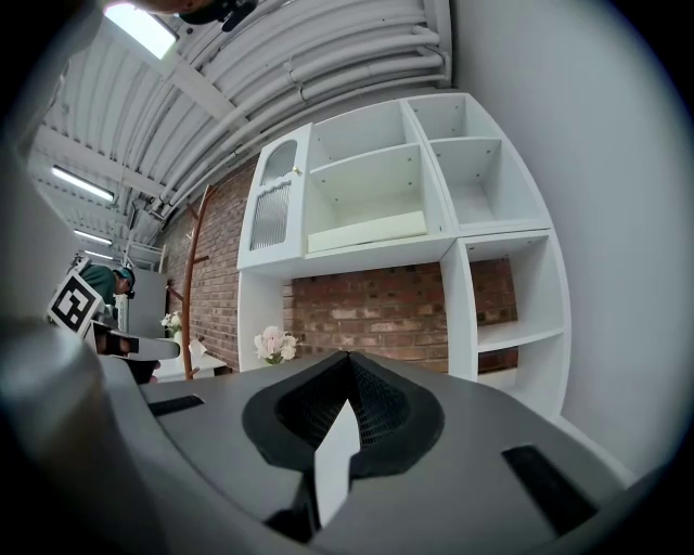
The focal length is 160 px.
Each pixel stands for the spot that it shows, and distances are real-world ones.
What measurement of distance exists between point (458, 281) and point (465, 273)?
0.055 metres

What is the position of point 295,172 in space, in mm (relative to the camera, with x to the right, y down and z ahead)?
(-199, -374, 540)

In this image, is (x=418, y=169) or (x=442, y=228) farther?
(x=418, y=169)

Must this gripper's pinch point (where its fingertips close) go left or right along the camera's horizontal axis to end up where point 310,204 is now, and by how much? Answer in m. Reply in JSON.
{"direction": "left", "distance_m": 0.126}

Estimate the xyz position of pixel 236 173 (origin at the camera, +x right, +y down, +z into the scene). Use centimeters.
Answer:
(-120.1, -106.5, 139.7)

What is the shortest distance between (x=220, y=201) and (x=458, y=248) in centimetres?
206.7

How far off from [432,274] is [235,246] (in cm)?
132.6

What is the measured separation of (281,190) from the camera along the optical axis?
556 mm

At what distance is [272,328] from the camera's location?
544 mm

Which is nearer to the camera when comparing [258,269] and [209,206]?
[258,269]

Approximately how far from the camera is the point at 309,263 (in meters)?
0.536

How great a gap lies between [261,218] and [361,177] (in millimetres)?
412

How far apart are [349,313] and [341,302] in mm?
65

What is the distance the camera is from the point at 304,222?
0.491 m

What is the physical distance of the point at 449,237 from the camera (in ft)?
1.152

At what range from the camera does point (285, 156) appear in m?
0.600

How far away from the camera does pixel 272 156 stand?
0.643 meters

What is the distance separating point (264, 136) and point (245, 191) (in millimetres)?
537

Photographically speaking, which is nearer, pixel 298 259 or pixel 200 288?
pixel 298 259

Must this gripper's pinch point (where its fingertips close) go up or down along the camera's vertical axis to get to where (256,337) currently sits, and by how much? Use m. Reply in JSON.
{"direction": "down", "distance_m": 0.177}

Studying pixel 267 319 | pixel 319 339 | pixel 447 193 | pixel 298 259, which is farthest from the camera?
pixel 319 339

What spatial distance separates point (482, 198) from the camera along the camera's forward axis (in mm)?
536

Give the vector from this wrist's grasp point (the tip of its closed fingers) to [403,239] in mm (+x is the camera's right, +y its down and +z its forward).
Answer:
(142, -137, 280)

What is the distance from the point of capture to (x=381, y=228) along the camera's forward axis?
40.6 cm

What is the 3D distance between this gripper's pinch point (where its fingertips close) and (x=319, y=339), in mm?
712

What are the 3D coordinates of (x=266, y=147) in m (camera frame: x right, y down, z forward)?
(-0.430, -0.652, 0.676)

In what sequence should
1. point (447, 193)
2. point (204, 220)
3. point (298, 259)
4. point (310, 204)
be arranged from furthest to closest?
point (204, 220) > point (310, 204) > point (298, 259) > point (447, 193)
